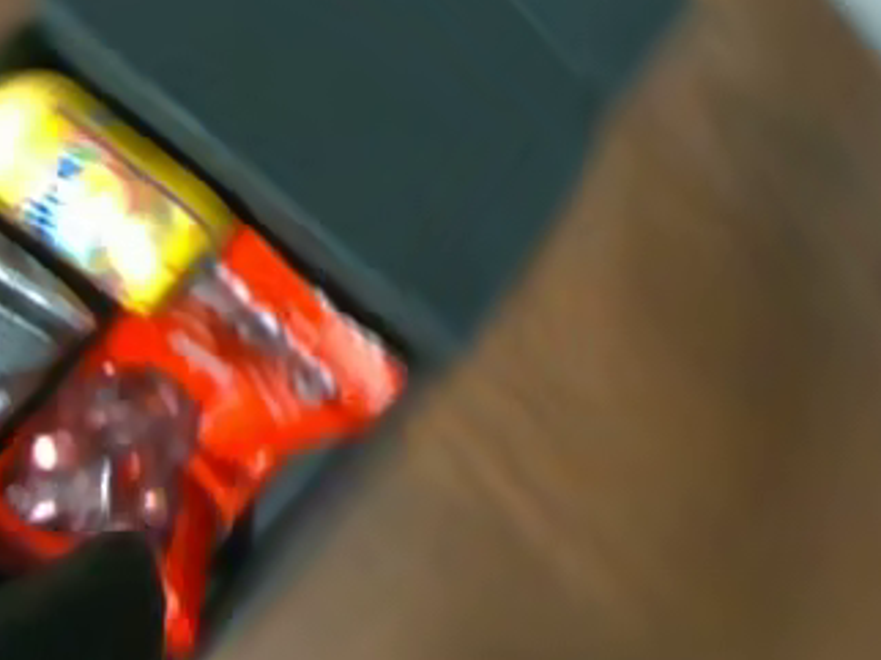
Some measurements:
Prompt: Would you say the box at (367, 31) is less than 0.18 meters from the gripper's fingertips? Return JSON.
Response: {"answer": false}

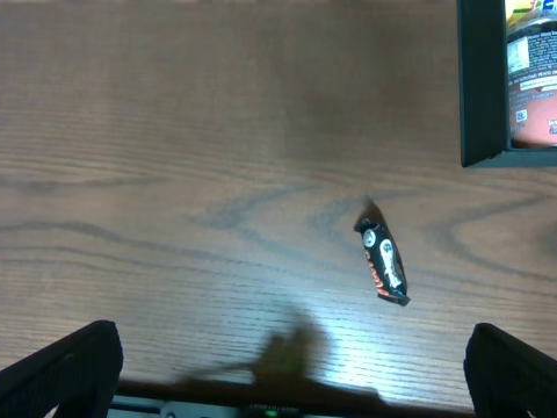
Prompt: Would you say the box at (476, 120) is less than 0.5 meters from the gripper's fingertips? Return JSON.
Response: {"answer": true}

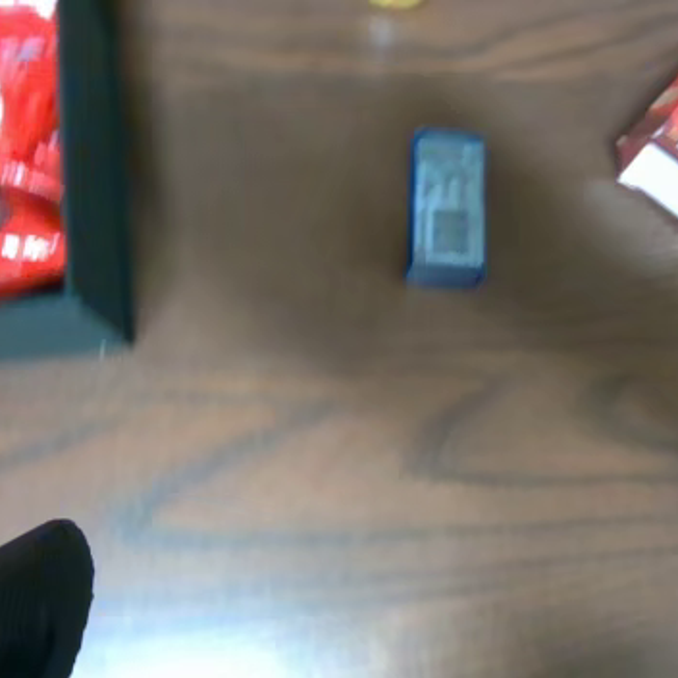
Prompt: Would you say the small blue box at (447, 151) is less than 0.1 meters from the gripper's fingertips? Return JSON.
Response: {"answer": false}

